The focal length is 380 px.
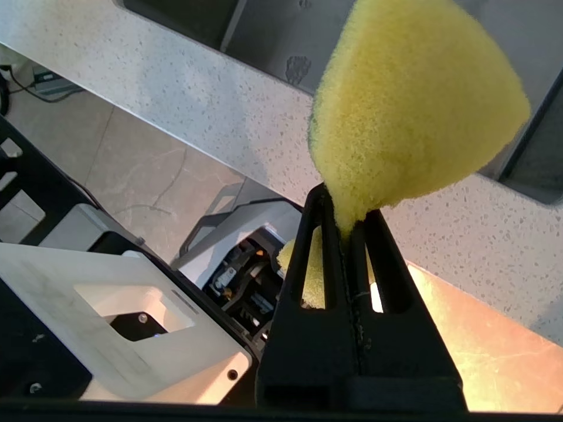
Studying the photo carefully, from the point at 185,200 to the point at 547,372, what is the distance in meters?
1.224

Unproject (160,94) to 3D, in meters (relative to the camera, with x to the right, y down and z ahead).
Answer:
(-0.130, -0.126, 0.418)

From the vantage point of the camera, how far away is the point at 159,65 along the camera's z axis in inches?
16.40

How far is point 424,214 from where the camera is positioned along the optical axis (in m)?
0.337

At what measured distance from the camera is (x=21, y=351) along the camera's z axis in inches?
7.99

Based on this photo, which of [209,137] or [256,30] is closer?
[209,137]

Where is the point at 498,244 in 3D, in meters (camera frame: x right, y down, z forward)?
(0.190, 0.029, 0.319)

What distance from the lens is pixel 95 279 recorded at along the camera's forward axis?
31.1 cm

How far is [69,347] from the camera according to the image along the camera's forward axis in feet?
0.693

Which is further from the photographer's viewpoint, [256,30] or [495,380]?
[495,380]

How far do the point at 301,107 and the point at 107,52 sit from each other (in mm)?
241

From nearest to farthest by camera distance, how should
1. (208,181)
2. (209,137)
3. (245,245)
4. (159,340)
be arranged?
(159,340) < (209,137) < (245,245) < (208,181)

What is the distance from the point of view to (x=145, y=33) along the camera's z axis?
1.375 ft

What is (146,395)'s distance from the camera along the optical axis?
22.8cm

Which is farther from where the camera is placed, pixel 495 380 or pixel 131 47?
pixel 495 380

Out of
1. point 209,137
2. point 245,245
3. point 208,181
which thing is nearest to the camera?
point 209,137

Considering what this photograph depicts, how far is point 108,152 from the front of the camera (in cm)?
143.0

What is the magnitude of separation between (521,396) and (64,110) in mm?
1823

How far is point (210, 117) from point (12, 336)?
0.857 feet

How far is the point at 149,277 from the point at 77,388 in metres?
0.222

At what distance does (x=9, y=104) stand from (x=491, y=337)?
1.921m

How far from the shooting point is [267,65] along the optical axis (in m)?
0.591

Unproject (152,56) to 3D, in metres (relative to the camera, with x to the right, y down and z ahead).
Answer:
(-0.139, -0.167, 0.419)
